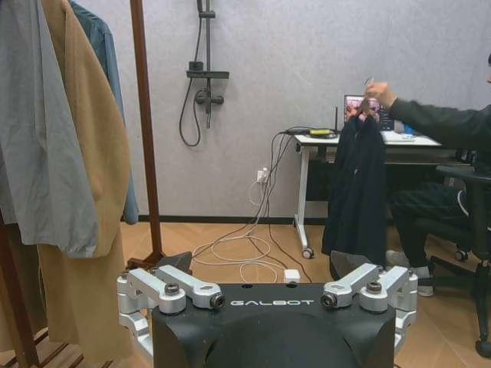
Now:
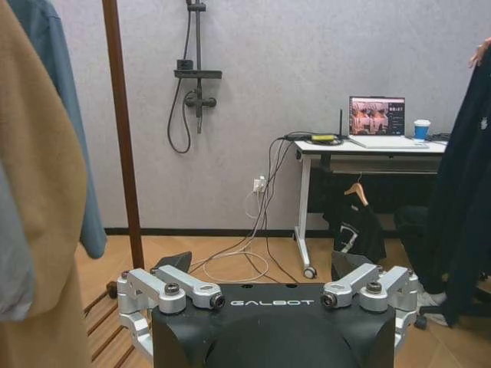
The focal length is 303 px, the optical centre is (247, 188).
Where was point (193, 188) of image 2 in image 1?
[202, 179]
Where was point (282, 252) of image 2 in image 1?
[283, 236]
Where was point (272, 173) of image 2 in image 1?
[274, 165]
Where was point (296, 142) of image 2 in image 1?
[296, 136]
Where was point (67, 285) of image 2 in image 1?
[115, 240]
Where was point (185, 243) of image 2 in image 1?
[194, 229]
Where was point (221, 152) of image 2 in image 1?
[227, 145]
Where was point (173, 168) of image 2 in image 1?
[184, 160]
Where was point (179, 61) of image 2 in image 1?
[190, 63]
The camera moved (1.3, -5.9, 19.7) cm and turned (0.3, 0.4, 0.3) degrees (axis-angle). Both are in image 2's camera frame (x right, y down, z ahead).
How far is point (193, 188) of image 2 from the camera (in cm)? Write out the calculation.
Same point in image 1: (202, 179)
Lens distortion: small
Without the rotation = (202, 179) rotated by (-0.3, -0.4, -0.3) degrees = (200, 181)
Shift in x = 200 − 193 = 7 px, too small to triangulate
Depth by eye ≈ 209.8 cm
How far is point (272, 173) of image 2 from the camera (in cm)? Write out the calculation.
Same point in image 1: (274, 165)
Lens distortion: small
Without the rotation = (274, 165) rotated by (-0.3, -0.4, -0.3) degrees = (272, 166)
Shift in y = 166 − 173 = -7 px, too small to triangulate
Depth by eye ≈ 206.7 cm
